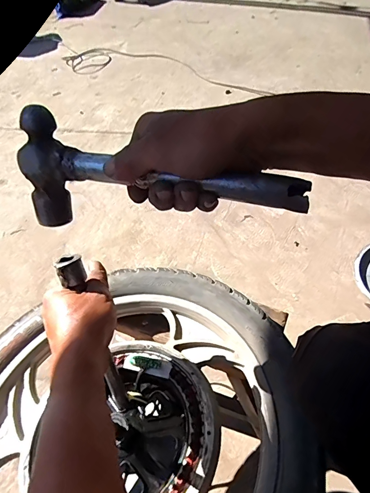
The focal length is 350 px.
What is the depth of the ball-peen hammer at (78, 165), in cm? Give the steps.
Opposite edges: (20, 128), (309, 209)
Physical size across the view ≈ 26.2 cm
Apparent size = √((309 − 20)² + (209 − 128)²) = 300 px
Distance from the camera = focal length × physical size / apparent size = 350 × 26.2 / 300 = 30.6 cm
